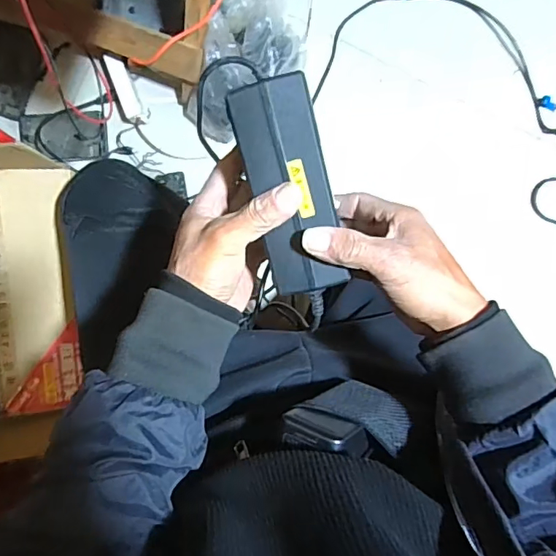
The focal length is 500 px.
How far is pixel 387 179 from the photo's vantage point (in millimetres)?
1008

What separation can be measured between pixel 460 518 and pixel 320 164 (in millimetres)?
247

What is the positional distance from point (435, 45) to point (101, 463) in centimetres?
90.1

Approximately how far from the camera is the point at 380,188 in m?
1.017

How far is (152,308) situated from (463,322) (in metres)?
0.223

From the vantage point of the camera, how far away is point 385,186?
1012mm

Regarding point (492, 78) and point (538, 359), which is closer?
point (538, 359)

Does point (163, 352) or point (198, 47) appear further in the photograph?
point (198, 47)

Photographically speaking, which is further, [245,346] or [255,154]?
[245,346]

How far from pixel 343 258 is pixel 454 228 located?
0.716 meters

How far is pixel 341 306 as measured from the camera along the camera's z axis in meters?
0.673

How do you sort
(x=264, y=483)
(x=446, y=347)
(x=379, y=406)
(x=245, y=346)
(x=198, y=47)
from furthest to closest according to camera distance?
(x=198, y=47) → (x=245, y=346) → (x=379, y=406) → (x=446, y=347) → (x=264, y=483)

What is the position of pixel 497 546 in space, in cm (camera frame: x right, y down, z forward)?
(11.9, 14.6, 26.1)

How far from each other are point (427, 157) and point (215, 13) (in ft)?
1.516

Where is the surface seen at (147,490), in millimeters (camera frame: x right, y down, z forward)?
(-90, 147, 331)

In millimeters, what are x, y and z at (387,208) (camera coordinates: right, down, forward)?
(84, -52, 393)

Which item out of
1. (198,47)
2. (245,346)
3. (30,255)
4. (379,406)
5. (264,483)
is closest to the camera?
(264,483)

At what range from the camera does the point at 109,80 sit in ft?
2.952

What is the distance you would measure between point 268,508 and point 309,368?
0.672 ft

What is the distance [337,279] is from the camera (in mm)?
375

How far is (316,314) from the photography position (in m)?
0.389

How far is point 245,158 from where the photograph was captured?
36.2cm

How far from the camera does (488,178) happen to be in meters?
0.969
